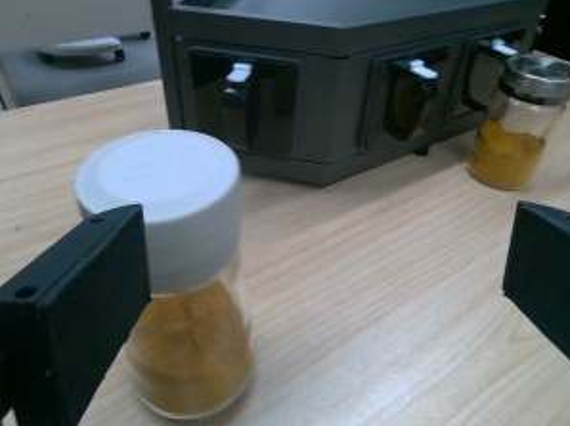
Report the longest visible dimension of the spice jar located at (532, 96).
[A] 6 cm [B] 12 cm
[B]
